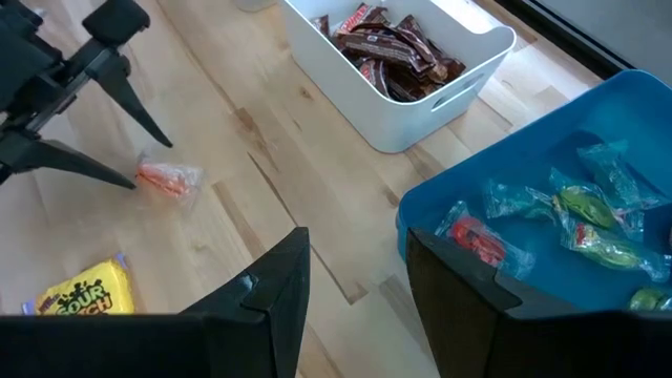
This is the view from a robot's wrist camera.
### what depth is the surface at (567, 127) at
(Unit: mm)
I'd say 310 mm.

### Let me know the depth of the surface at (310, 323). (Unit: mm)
About 255 mm from the camera.

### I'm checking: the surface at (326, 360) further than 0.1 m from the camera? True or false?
True.

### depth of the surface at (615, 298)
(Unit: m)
Roughly 0.260 m.

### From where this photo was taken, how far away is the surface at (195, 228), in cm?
Maybe 29.0 cm.

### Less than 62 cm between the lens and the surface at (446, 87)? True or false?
True.

